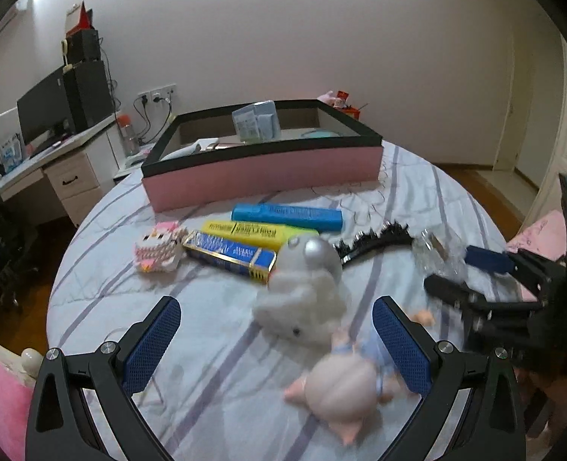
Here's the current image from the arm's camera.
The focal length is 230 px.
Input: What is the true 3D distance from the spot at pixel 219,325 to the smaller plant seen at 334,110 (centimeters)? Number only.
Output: Not in frame.
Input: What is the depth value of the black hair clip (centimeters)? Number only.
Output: 18.9
